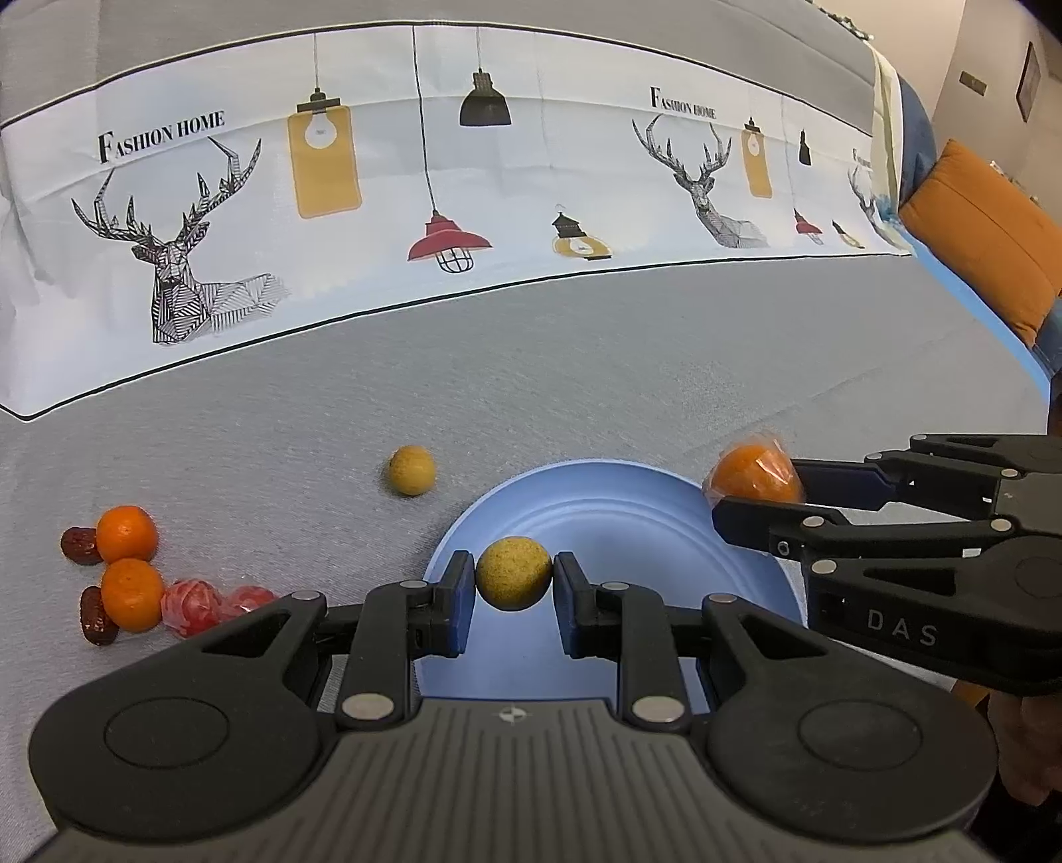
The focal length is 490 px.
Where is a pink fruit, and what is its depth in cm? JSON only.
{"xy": [190, 603], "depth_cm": 18.5}
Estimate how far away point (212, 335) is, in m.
0.333
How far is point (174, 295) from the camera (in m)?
0.338
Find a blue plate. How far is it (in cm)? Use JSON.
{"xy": [632, 522], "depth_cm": 27.3}
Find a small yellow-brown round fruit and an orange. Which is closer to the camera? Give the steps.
Small yellow-brown round fruit: at (514, 570), depth ≈ 14.2 cm
Orange: at (131, 588), depth ≈ 17.9 cm
Depths: 14.2 < 17.9
Answer: small yellow-brown round fruit
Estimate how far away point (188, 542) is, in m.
0.230
